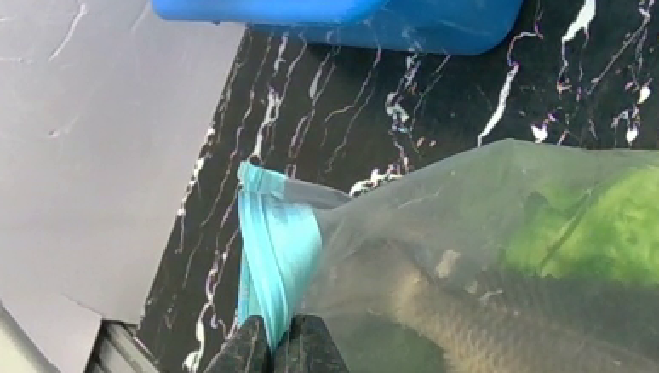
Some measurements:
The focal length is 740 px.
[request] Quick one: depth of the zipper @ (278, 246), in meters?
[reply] 0.146
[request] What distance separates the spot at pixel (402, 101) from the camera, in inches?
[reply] 20.8
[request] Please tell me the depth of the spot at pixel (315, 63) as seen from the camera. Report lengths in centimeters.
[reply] 62.6
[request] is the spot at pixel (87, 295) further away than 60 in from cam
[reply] No
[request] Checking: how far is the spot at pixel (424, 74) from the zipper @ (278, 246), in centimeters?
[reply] 39.2
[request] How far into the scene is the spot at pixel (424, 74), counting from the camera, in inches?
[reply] 20.5
